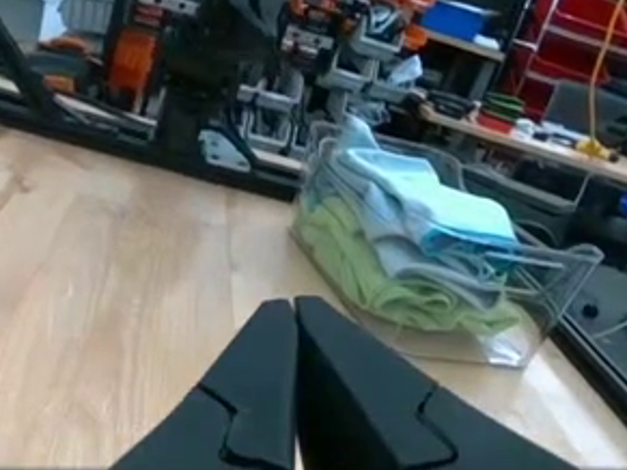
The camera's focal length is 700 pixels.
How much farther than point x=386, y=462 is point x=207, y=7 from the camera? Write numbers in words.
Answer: Forty-eight centimetres.
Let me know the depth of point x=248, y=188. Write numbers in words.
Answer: Seventy-seven centimetres.
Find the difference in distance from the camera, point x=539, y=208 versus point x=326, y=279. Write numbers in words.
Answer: One hundred fifty-nine centimetres.
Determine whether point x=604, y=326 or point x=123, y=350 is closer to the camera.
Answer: Point x=123, y=350.
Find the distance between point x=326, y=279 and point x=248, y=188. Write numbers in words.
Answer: Nineteen centimetres.
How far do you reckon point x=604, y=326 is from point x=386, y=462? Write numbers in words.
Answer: Three hundred sixty-seven centimetres.
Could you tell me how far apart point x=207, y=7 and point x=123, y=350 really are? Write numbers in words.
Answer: Twenty-eight centimetres.
